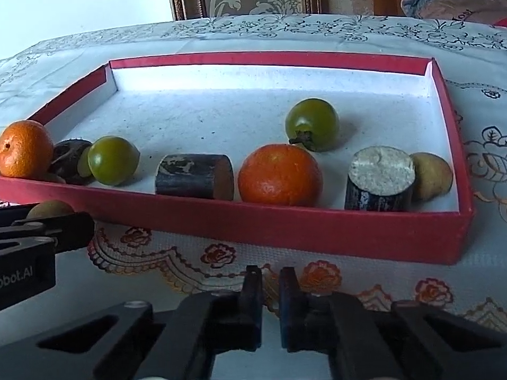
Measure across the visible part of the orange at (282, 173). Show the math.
Actual size ≈ 4.2 cm
Endpoints: (239, 171), (321, 176)
Size in pixels = √((321 - 239)² + (176 - 171)²) = 82 px
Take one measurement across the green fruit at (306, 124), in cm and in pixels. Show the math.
Actual size ≈ 3.4 cm
Endpoints: (285, 124), (338, 124)
Size in pixels = 338 - 285 = 53 px
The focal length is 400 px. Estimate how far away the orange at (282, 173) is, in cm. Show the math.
Distance = focal length · actual size / size in pixels = 400 · 4.2 / 82 = 20.5 cm
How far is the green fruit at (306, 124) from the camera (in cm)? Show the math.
Distance = focal length · actual size / size in pixels = 400 · 3.4 / 53 = 25.7 cm
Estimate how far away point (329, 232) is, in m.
0.174
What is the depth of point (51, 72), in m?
0.518
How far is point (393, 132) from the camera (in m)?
0.269
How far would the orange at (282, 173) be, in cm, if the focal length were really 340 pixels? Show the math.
Distance = focal length · actual size / size in pixels = 340 · 4.2 / 82 = 17.4 cm
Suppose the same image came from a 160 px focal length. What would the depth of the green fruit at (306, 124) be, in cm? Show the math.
Distance = focal length · actual size / size in pixels = 160 · 3.4 / 53 = 10.3 cm
